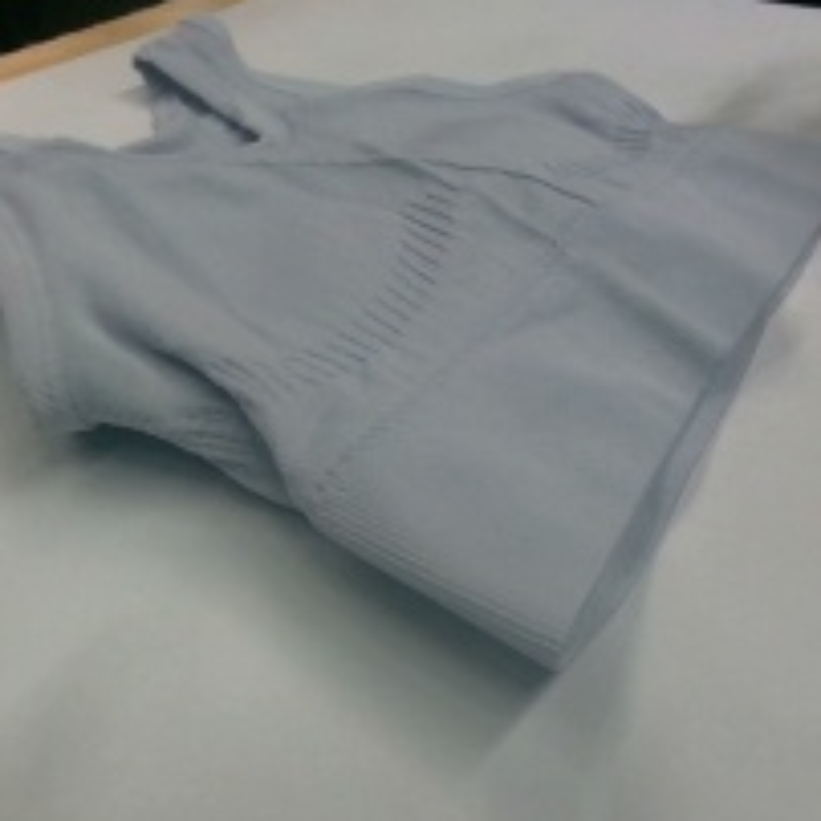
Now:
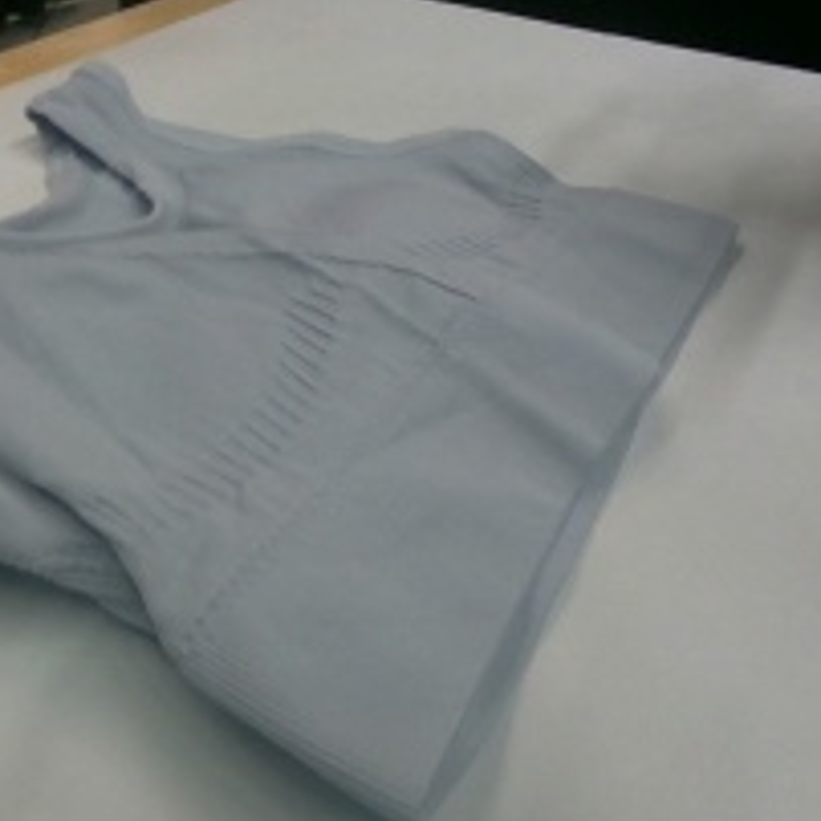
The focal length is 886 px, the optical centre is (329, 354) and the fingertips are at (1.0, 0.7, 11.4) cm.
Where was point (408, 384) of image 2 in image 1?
[528, 280]
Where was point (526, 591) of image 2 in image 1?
[655, 476]
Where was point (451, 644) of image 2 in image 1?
[584, 510]
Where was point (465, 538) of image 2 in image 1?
[591, 421]
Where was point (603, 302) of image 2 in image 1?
[722, 222]
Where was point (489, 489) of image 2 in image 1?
[613, 381]
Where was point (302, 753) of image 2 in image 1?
[440, 591]
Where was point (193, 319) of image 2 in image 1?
[309, 218]
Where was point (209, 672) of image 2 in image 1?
[341, 518]
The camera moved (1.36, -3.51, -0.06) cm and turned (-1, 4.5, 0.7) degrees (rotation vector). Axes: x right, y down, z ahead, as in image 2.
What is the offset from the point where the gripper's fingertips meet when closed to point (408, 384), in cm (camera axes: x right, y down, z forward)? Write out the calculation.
Same point in image 1: (528, 280)
Lens distortion: small
Corrected for the turn = (528, 280) rotated by (1, -4.5, -0.7) degrees = (455, 264)
Shift in y = 264 - 384 = -120 px
Pixels from centre = 264 - 354 = -90 px
Depth = (focal length · move down - pixels from centre · move ahead) / shift = (886 · (-3.51) - (-90) · (-0.06)) / (-120) = (-3109.86 - 5.4) / (-120) = -3115.26 / (-120) = 26.0 cm
Right of the camera = (x - centre x) · depth / focal length = (408 - 329) · 26.0 / 886 = 2.3 cm
Down from the camera = (y - centre y) · depth / focal length = (384 - 354) · 26.0 / 886 = 0.9 cm
From the fingertips = (right, down, depth) - fingertips = (2.3, 0.9, 26.0) - (1.0, 0.7, 11.4) = (1.3, 0.2, 14.6) cm
Between the fingers? no
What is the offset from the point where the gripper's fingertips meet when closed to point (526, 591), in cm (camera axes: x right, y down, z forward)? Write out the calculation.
Same point in image 1: (655, 476)
Lens distortion: small
Corrected for the turn = (655, 476) rotated by (1, -4.5, -0.7) degrees = (579, 454)
Shift in y = 454 - 591 = -137 px
Pixels from centre = 454 - 354 = 100 px
Depth = (focal length · move down - pixels from centre · move ahead) / shift = (886 · (-3.51) - 100 · (-0.06)) / (-137) = (-3109.86 - (-6)) / (-137) = -3103.86 / (-137) = 22.7 cm
Right of the camera = (x - centre x) · depth / focal length = (526 - 329) · 22.7 / 886 = 5.0 cm
Down from the camera = (y - centre y) · depth / focal length = (591 - 354) · 22.7 / 886 = 6.1 cm
From the fingertips = (right, down, depth) - fingertips = (5.0, 6.1, 22.7) - (1.0, 0.7, 11.4) = (4.0, 5.4, 11.3) cm
Between the fingers? no
